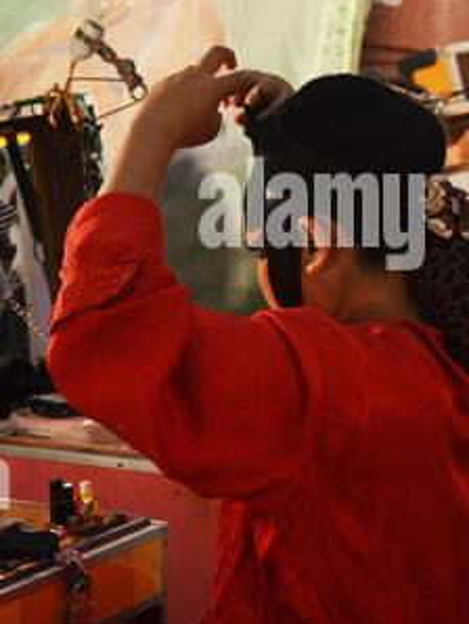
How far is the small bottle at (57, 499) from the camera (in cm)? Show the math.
Endpoints: (56, 478), (58, 525)
Physical span ≈ 10.8 cm
Apparent span = √((58 - 56)² + (525 - 478)²) = 47 px
Focal length ≈ 1220 px
Depth = focal length · physical span / apparent span = 1220 · 10.8 / 47 = 280.3 cm
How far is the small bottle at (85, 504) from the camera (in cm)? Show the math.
Endpoints: (85, 480), (89, 523)
Physical span ≈ 10.0 cm
Apparent span = √((89 - 85)² + (523 - 480)²) = 43 px
Depth = focal length · physical span / apparent span = 1220 · 10.0 / 43 = 283.7 cm
